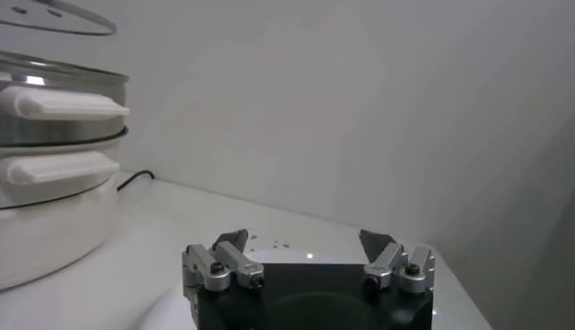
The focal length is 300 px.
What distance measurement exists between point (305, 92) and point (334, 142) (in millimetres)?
115

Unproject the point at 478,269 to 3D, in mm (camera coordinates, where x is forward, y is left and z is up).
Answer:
(606, -390, -214)

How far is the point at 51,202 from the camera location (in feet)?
0.943

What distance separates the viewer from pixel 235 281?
148mm

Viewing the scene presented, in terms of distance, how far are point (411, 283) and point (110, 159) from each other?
0.334 m

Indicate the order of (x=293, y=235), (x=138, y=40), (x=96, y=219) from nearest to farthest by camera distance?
1. (x=96, y=219)
2. (x=293, y=235)
3. (x=138, y=40)

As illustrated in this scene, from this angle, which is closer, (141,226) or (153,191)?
(141,226)

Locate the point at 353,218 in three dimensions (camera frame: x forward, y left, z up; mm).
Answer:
(623, -133, -110)

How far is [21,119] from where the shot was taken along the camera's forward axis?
9.55 inches

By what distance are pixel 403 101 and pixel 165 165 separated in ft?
1.719

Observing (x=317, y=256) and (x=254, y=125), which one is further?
(x=254, y=125)

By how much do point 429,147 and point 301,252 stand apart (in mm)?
321

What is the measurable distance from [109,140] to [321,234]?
37.7 centimetres

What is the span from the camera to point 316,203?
24.75 inches

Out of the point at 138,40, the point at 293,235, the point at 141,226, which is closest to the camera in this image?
the point at 141,226

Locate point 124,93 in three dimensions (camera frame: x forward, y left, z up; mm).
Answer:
(366, 209, 91)

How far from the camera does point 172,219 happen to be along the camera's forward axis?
504mm

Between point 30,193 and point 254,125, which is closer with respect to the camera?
point 30,193

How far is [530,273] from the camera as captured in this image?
0.591 meters

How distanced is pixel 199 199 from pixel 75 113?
37.2 centimetres

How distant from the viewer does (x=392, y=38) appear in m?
0.539

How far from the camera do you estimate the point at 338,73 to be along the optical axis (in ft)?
1.859

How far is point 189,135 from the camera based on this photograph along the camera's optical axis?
64.1cm
